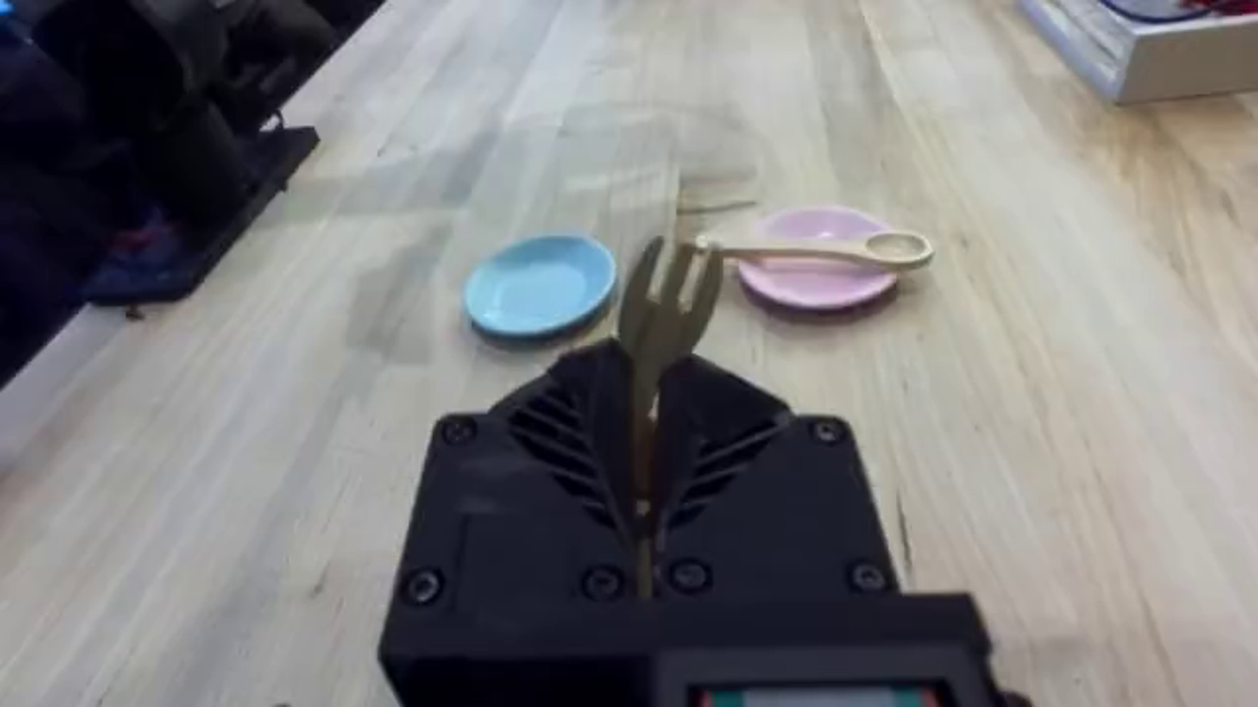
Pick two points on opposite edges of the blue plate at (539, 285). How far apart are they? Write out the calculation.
Real size ≈ 8.0 cm
Edges: (464, 286), (612, 286)
Size in pixels = 612 - 464 = 148 px
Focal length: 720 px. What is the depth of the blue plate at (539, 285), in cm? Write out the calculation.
Depth = focal length × real size / size in pixels = 720 × 8.0 / 148 = 38.9 cm
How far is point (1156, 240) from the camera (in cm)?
34.3
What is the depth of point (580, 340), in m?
0.343
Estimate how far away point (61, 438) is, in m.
0.349
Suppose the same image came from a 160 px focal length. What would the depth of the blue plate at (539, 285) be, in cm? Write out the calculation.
Depth = focal length × real size / size in pixels = 160 × 8.0 / 148 = 8.6 cm
